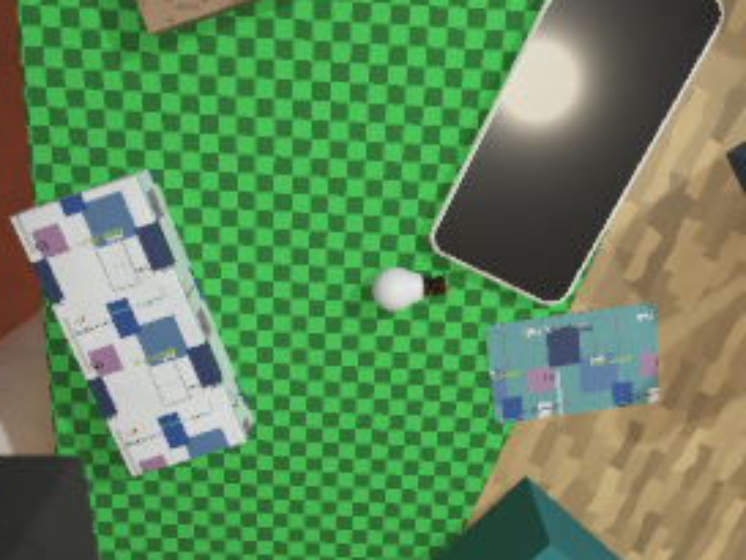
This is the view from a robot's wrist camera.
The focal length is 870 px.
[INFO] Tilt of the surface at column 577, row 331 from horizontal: 0 degrees
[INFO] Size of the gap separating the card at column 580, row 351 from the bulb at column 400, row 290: 29 millimetres
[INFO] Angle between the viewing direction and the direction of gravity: 14 degrees
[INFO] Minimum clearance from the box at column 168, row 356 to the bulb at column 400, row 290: 80 millimetres
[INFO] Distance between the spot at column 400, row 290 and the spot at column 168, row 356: 113 millimetres
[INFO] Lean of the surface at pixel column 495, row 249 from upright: 90 degrees
